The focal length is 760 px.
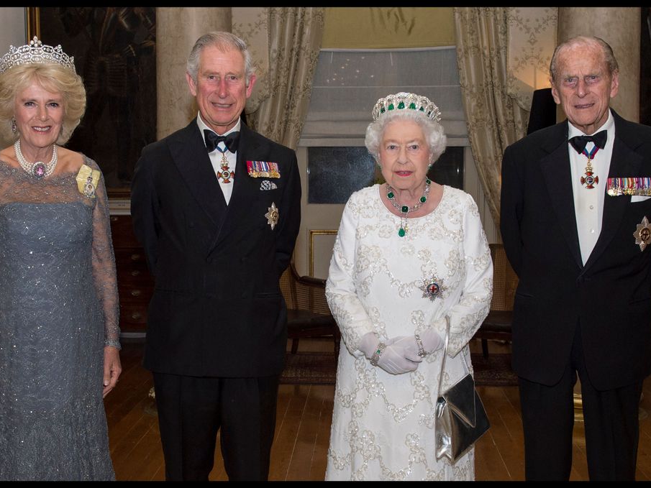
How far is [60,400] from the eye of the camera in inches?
97.1

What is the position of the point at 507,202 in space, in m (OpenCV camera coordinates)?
(0.67, -0.15, 2.81)

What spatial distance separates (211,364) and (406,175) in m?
0.92

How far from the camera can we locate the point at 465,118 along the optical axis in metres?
7.48

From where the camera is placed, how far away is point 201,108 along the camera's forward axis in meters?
2.65

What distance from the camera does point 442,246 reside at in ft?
8.46

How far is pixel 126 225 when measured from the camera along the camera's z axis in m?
6.90

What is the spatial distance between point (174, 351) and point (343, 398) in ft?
1.99

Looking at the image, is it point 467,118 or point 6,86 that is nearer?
point 6,86

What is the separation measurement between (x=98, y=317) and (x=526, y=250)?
59.6 inches

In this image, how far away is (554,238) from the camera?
2614 mm

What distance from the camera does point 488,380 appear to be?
231 inches

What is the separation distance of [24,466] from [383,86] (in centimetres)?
591

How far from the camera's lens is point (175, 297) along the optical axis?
8.57ft

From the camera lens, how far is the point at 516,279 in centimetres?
649

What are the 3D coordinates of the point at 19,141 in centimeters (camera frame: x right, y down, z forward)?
(-103, -35, 255)

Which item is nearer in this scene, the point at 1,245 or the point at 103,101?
the point at 1,245

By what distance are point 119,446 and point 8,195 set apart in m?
2.21

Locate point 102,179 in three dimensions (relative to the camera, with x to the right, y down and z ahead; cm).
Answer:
(-78, -23, 265)

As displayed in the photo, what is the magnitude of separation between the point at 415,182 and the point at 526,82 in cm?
517

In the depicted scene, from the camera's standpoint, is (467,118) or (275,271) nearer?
(275,271)
